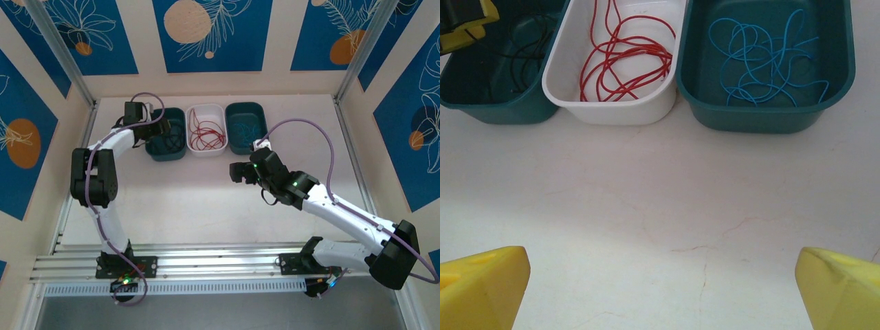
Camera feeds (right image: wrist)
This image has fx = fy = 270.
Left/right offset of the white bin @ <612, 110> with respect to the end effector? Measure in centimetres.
Left 5.4 centimeters

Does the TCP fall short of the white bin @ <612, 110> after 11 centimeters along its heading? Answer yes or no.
Yes

